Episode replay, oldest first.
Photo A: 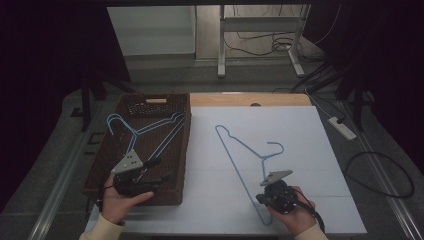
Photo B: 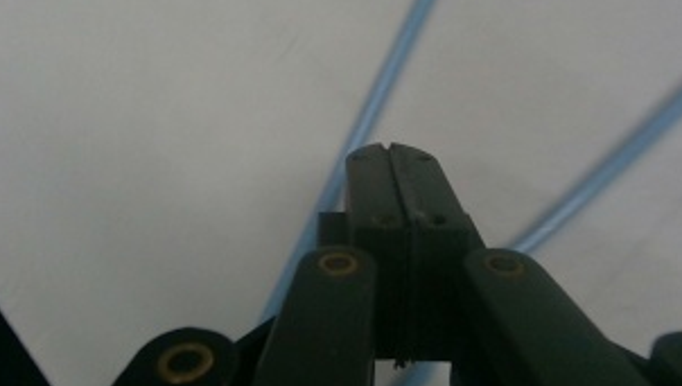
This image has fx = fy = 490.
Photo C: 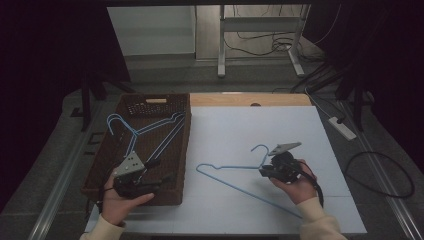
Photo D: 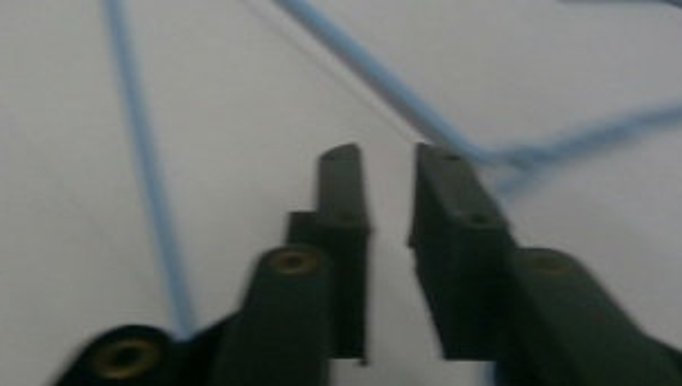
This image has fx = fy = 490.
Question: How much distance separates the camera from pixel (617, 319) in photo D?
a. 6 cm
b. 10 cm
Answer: a. 6 cm

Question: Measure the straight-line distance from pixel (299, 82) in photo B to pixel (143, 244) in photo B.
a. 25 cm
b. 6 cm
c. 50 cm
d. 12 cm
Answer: b. 6 cm

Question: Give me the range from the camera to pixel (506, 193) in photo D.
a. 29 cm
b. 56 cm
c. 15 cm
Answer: c. 15 cm

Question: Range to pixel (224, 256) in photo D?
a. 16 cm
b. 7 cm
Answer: a. 16 cm

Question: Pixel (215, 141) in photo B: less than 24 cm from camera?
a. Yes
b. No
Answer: a. Yes

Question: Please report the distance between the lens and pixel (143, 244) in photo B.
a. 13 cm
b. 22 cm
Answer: a. 13 cm

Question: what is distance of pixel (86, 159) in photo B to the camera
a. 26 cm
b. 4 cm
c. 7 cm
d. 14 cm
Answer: d. 14 cm

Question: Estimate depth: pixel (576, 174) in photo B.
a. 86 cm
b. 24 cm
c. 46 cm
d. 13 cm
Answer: d. 13 cm

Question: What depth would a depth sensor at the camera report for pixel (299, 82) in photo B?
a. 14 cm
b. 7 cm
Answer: a. 14 cm

